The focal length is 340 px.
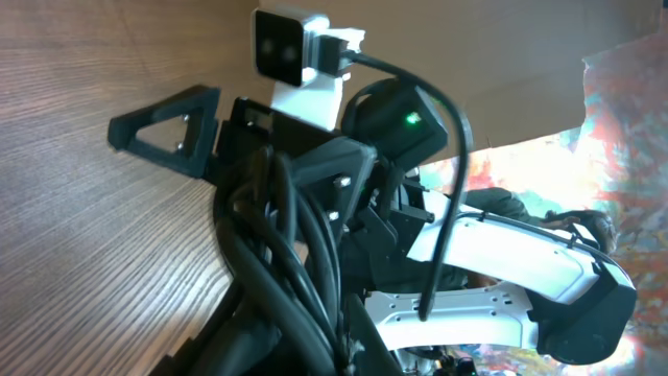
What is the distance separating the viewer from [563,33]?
2.377 ft

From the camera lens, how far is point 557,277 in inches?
12.96

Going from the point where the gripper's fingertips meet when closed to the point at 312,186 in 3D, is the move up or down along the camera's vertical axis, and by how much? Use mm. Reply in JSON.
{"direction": "up", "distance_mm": 35}

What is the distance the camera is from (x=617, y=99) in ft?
6.349

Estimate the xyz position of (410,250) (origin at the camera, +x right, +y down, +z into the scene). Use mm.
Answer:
(73, 59, 326)

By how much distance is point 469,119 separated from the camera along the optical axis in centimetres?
83.2

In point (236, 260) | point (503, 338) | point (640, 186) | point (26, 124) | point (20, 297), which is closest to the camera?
point (236, 260)

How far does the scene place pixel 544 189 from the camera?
7.348 feet

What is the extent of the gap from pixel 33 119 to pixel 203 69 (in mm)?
270

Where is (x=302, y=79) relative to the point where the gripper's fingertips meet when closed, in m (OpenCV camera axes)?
(-0.019, -0.101, 0.114)

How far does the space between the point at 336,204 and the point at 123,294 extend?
0.242 meters

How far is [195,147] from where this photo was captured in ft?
0.756

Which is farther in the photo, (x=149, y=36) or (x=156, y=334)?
(x=149, y=36)

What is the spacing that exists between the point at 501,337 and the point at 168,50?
539 mm

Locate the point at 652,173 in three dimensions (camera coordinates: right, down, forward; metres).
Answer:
(1.957, -0.093, 2.059)

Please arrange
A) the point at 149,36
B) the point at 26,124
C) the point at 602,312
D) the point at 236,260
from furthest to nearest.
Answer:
the point at 149,36 > the point at 602,312 > the point at 26,124 > the point at 236,260

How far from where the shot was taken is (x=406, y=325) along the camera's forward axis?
398 mm

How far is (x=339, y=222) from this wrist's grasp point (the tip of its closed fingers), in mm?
102

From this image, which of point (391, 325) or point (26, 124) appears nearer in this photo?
point (26, 124)

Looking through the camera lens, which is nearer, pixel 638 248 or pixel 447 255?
pixel 447 255

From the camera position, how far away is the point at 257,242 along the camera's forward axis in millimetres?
87

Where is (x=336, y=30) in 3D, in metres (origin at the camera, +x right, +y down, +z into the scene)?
(0.001, -0.100, 0.214)

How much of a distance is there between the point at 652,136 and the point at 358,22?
2.181 metres

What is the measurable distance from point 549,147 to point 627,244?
916 mm

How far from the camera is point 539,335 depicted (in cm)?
36.5

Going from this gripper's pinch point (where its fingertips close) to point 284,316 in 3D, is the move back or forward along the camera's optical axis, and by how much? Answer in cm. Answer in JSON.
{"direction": "back", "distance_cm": 2.3}
